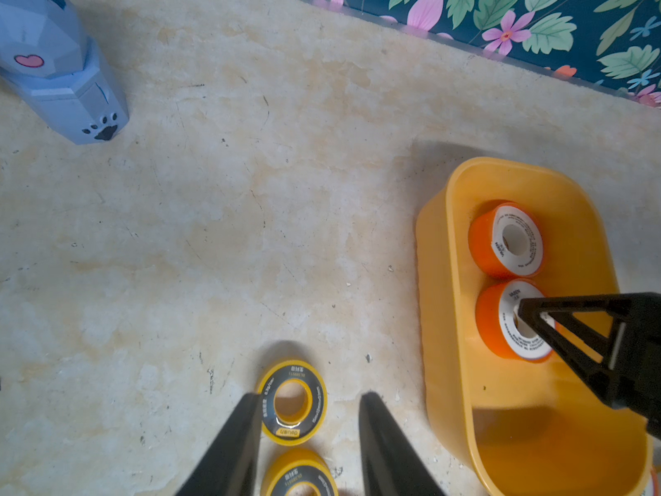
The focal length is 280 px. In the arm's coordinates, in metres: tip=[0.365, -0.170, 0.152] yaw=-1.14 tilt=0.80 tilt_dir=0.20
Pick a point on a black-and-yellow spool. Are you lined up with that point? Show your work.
Black-and-yellow spool: at (291, 401)
Where the gripper would land if it went straight down: (277, 371)
Offset right in the image ≈ 0.013 m
Offset up in the image ≈ -0.022 m
Image right, in the arm's axes = (cos(yaw), sin(yaw)) = (cos(-1.14), sin(-1.14)) = (0.418, -0.909)
Image up, in the arm's axes = (-sin(yaw), cos(yaw)) = (0.909, 0.418)
Move = offset right * image right + offset up * image up = 0.013 * (0.418, -0.909) + (-0.022) * (0.909, 0.418) = (-0.015, -0.021) m
New position = tip + move = (0.365, -0.170) + (-0.015, -0.021) = (0.350, -0.191) m
Length of the move = sqrt((-0.015)^2 + (-0.021)^2) = 0.026 m
Lined up (within 0.02 m)? 0.026 >= 0.02, so no
